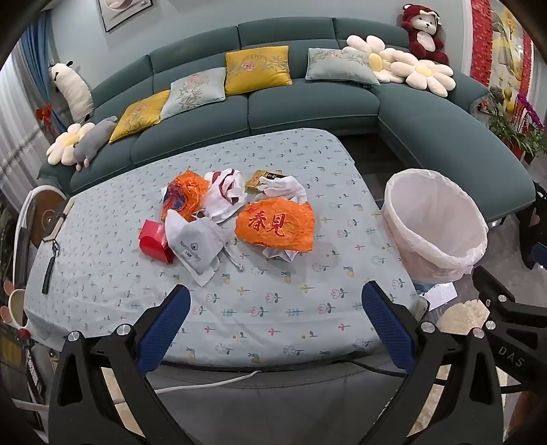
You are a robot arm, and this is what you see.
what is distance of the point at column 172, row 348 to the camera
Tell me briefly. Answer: Somewhere near 25 cm.
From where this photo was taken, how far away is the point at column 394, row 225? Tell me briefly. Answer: Approximately 31 cm.
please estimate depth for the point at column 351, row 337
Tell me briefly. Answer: Maybe 24 cm.
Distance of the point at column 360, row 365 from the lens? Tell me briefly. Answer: Close to 20 cm.
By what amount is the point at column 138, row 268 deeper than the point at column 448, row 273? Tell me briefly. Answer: Looks like 10 cm.
